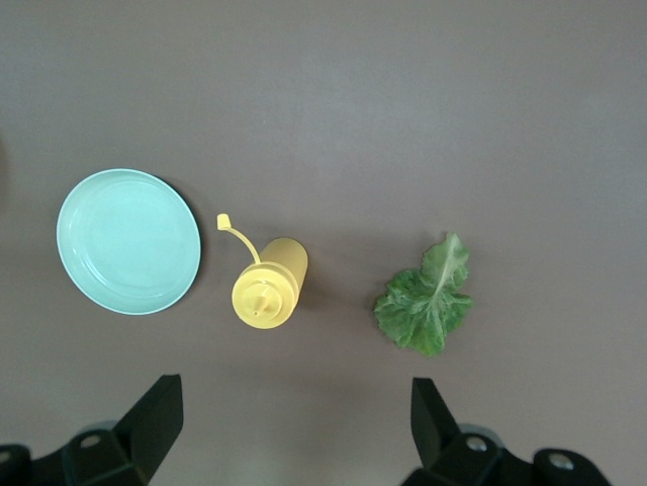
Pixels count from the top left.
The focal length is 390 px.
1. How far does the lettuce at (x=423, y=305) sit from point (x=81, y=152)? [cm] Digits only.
50.4
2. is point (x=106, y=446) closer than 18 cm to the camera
yes
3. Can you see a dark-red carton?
no
